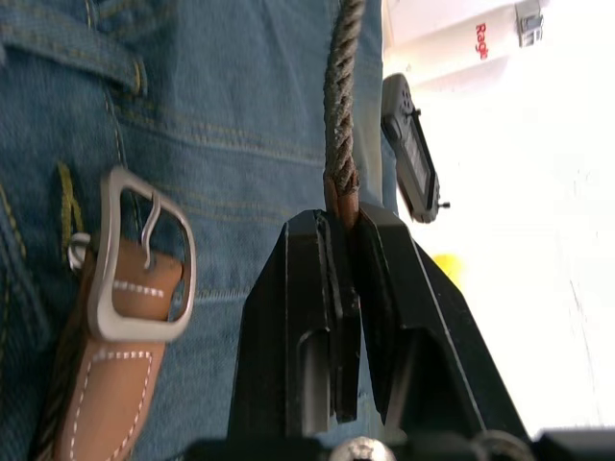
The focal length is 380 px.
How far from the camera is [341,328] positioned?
0.063 metres

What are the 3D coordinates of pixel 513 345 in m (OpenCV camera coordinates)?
(0.301, 0.172, 0.547)

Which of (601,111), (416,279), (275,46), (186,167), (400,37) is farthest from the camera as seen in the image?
(400,37)

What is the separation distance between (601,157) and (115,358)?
625 mm

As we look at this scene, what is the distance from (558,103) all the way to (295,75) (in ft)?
1.541

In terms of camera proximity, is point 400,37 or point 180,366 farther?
point 400,37

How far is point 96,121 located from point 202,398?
3.93 inches

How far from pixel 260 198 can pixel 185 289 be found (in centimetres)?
8.4

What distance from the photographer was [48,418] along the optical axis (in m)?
0.076

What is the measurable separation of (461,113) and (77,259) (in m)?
0.607

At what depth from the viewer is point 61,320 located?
0.308 feet

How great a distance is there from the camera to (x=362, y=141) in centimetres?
30.4

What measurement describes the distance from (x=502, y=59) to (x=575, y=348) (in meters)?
0.430

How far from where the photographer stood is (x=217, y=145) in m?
0.166

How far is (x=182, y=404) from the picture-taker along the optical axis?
12.7 centimetres

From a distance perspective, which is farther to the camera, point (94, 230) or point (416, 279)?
point (94, 230)

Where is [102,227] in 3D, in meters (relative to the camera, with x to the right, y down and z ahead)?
(-0.049, 0.000, 0.089)

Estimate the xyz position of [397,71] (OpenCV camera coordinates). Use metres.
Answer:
(0.132, -0.232, 0.554)

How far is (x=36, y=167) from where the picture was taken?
95mm

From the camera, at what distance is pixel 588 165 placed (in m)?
0.514

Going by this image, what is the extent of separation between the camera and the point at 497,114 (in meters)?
0.564

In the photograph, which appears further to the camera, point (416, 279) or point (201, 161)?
point (201, 161)

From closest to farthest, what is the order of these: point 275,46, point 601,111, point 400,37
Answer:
point 275,46
point 601,111
point 400,37
